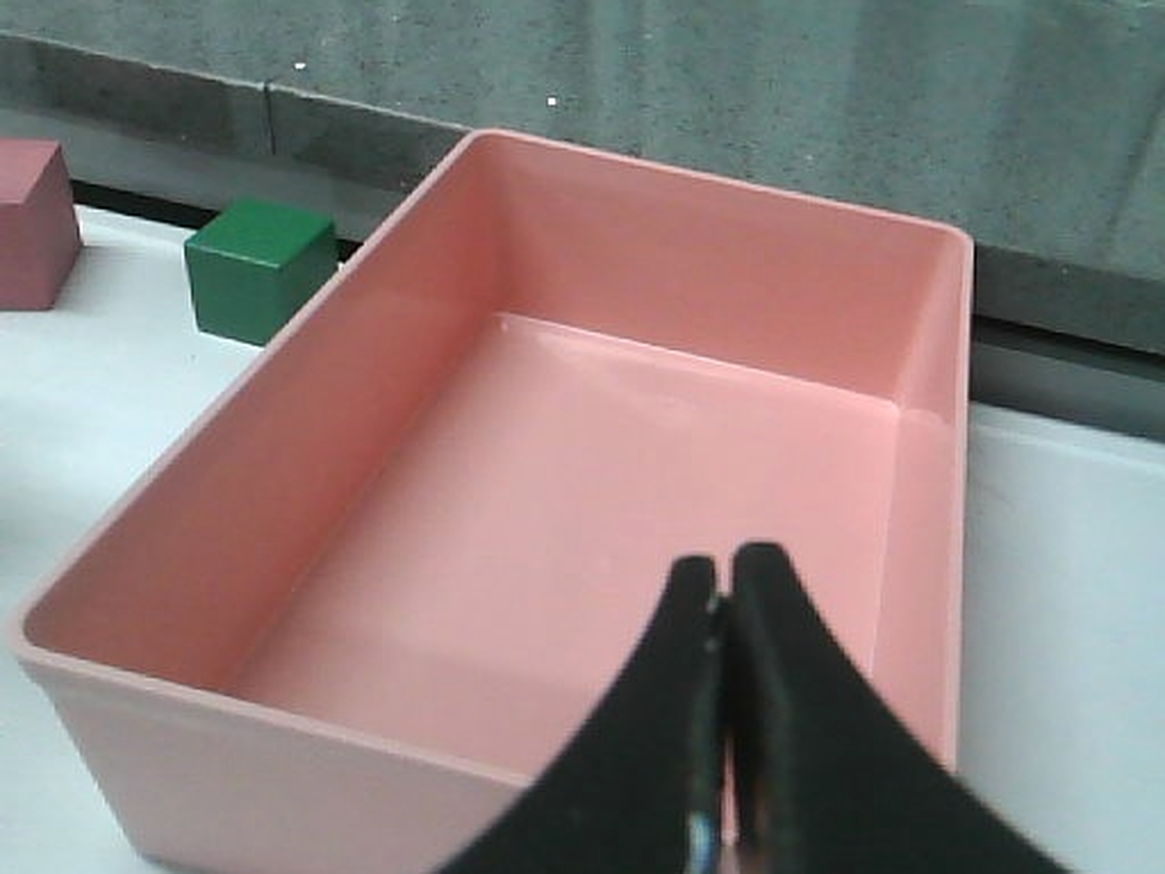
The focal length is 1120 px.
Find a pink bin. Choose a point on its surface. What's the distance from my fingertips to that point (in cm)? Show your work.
Where the fingertips would meet: pixel (749, 636), depth ~ 11.7 cm
Pink bin: pixel (588, 367), depth ~ 55.5 cm
Ahead = object depth - fingertip depth = 55.5 - 11.7 = 43.8 cm
Right of the fingertips ~ -6.9 cm
Down from the fingertips ~ -1.3 cm
Total distance = sqrt(ahead**2 + right**2 + down**2) = sqrt(43.8**2 + (-6.9)**2 + (-1.3)**2) = 44.4 cm
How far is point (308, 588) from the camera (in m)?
0.42
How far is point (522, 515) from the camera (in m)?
0.47
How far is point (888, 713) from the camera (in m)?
0.08
